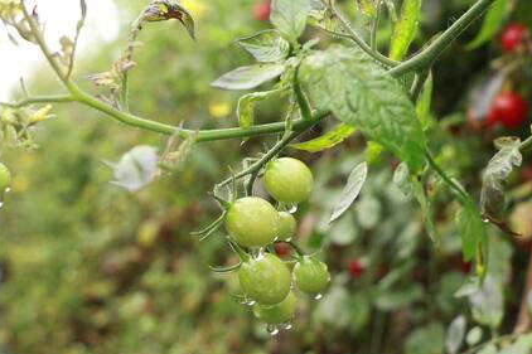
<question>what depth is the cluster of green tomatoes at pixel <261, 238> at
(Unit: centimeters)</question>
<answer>The depth is 45.3 cm.</answer>
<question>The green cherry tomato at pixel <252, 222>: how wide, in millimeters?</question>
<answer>Maybe 21 mm.</answer>
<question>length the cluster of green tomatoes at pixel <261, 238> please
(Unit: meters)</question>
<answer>Around 0.068 m long.</answer>
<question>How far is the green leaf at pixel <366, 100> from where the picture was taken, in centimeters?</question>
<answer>Approximately 42.1 cm.</answer>
